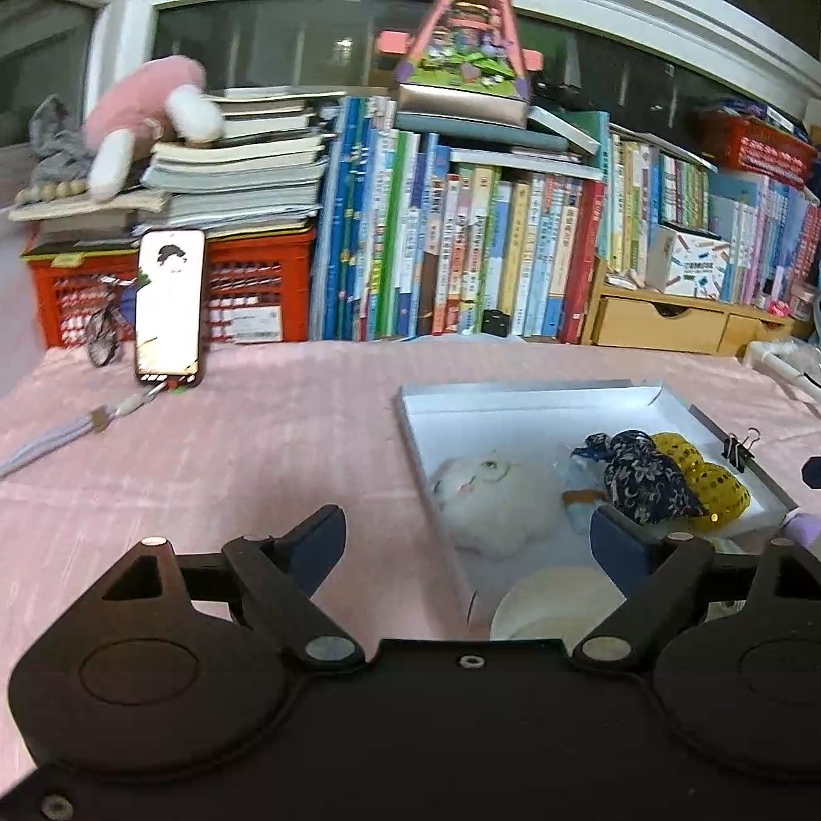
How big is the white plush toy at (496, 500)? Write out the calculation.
True span: about 7.1 cm
Opposite edges: (492, 455), (503, 559)
Span in pixels = sqrt((503 - 492)^2 + (559 - 455)^2) = 105 px
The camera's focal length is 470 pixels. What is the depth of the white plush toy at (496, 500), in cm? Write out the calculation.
Depth = focal length * true span / span in pixels = 470 * 7.1 / 105 = 31.8 cm
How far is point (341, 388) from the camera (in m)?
0.453
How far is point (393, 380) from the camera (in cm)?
48.3
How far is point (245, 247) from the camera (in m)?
0.443
